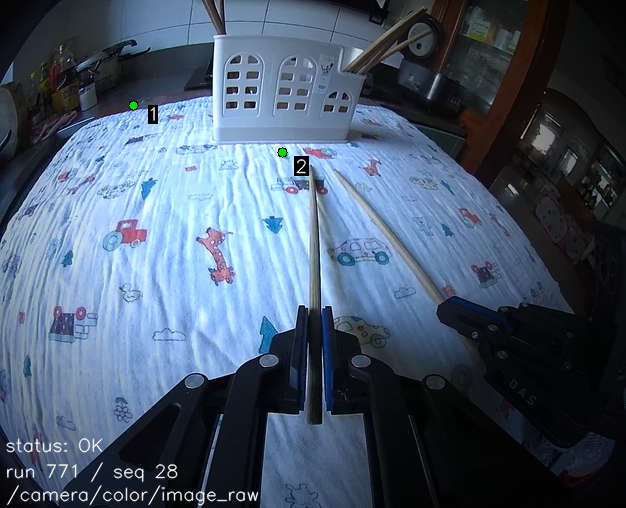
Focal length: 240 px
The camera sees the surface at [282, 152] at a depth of 27.3 cm.
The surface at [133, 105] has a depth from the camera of 36.6 cm.
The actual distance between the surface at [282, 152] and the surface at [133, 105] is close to 46.6 cm.
